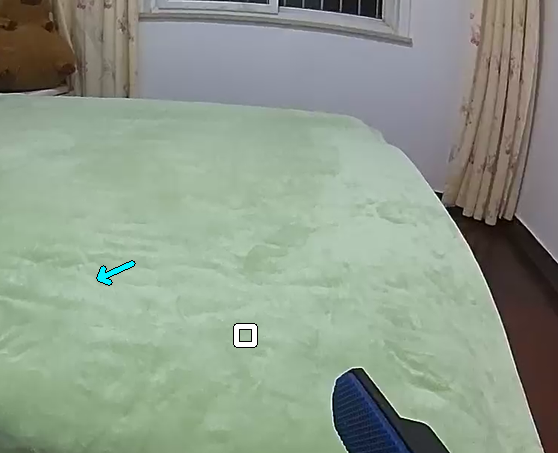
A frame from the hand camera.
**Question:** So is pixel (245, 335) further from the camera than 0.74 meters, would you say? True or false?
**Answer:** false

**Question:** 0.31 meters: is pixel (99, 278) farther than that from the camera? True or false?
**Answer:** true

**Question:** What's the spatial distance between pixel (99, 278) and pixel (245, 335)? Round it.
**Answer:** Somewhere around 0.20 meters.

